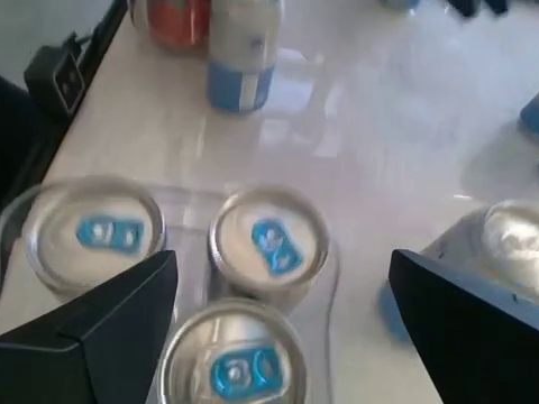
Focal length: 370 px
Operator: Suppose the lens is sharp at the distance of the silver can at pixel (505, 242). Is the red can at pixel (177, 17) blurry from being behind the focus or in front of the focus?
Robot: behind the focus
Operator: If the silver can at pixel (505, 242) were nudged slightly to the left from the camera's view, would the silver can at pixel (505, 242) and the red can at pixel (177, 17) end up closer together or further apart?
Robot: closer together
Operator: Which fits the blank to make this false, closer to or farther from: 'the silver can at pixel (505, 242) is ___ the camera than the red can at pixel (177, 17)'?
Robot: farther from
Operator: Would a rule saying the gripper must be to the right of the silver can at pixel (505, 242), in the camera's view, be satisfied?
Robot: no
Operator: Going from the bottom of the image toward the top, which do you get to later: the silver can at pixel (505, 242) or the red can at pixel (177, 17)?
Robot: the red can
Operator: Should a hand pushing the red can at pixel (177, 17) toward the gripper rest on its left side, camera's view?
Robot: yes
